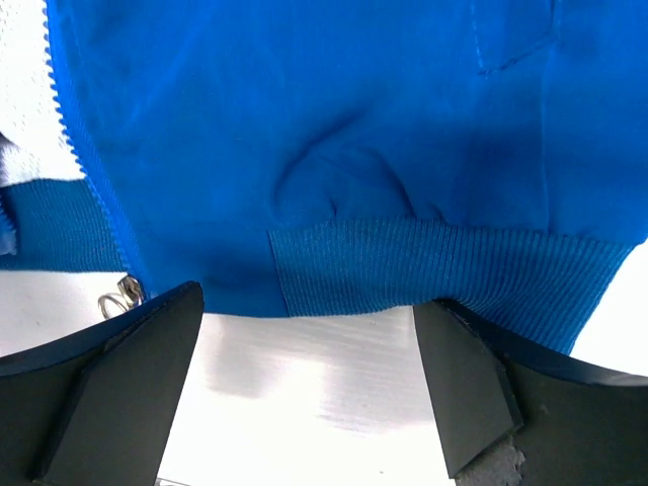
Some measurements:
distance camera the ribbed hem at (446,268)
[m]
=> 0.124
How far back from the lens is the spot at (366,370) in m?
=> 0.164
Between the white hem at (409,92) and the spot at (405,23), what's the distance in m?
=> Not in view
